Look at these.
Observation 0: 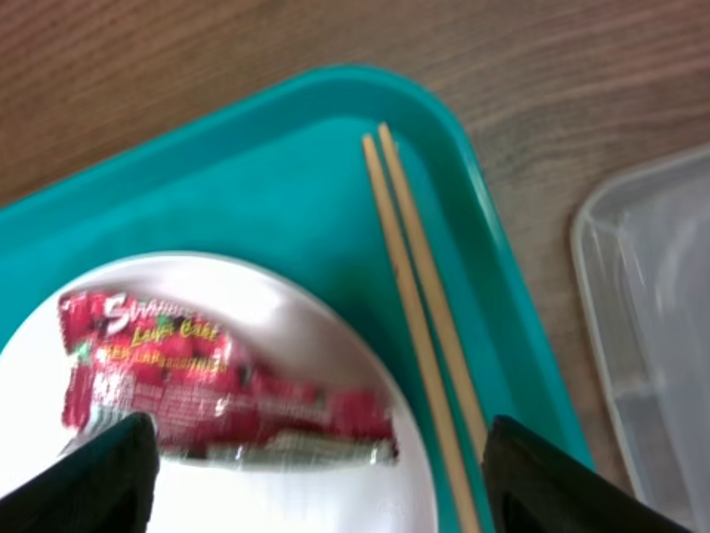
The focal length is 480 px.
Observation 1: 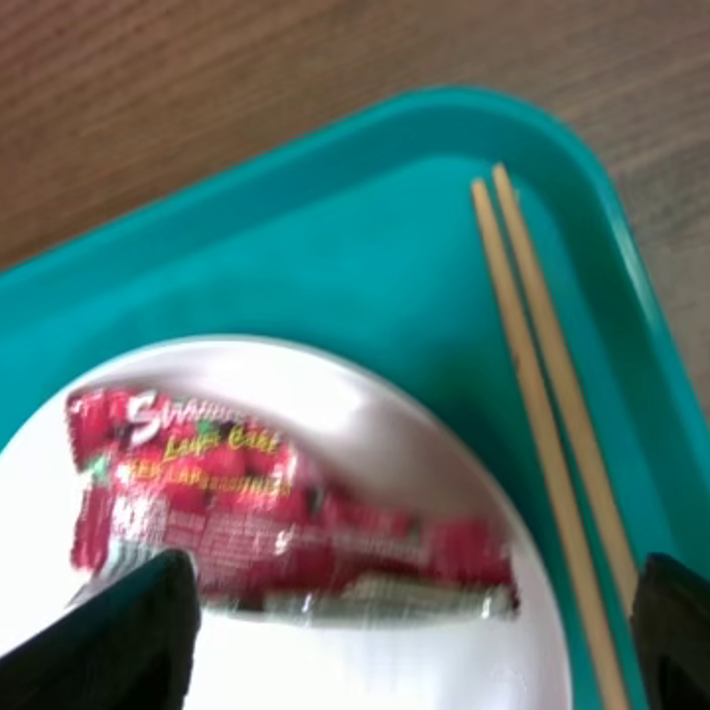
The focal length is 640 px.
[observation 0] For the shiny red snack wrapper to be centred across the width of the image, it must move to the right.
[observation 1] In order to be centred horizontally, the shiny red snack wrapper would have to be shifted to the right.
